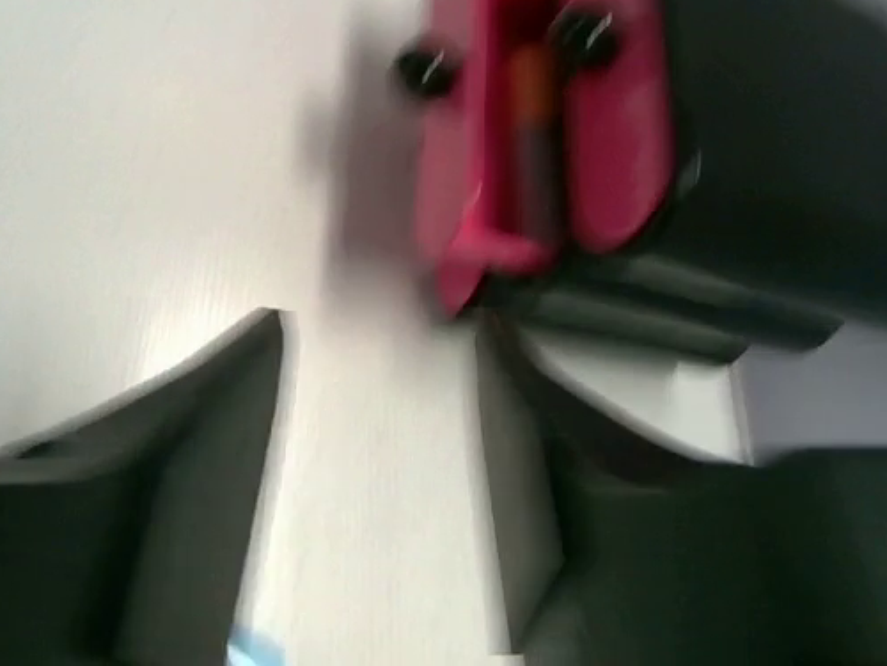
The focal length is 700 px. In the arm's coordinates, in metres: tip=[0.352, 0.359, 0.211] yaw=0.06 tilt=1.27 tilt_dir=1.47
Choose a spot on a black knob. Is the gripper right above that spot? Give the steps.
Black knob: pixel (586, 36)
Where the gripper would land: (194, 416)
Offset right in the picture: about 0.117 m
Offset up in the picture: about 0.149 m
Picture right, in the arm's axes = (cos(yaw), sin(yaw)) = (cos(0.06), sin(0.06)) = (0.998, 0.060)
Picture up, in the arm's axes = (-sin(yaw), cos(yaw)) = (-0.060, 0.998)
Move = offset right * picture right + offset up * picture up = 0.117 * (0.998, 0.060) + 0.149 * (-0.060, 0.998) = (0.108, 0.156) m
Goal = tip + move = (0.352, 0.359) + (0.108, 0.156) = (0.460, 0.515) m
Distance to move = sqrt(0.108^2 + 0.156^2) = 0.190 m
Lined up (within 0.02 m)? 0.190 >= 0.02, so no
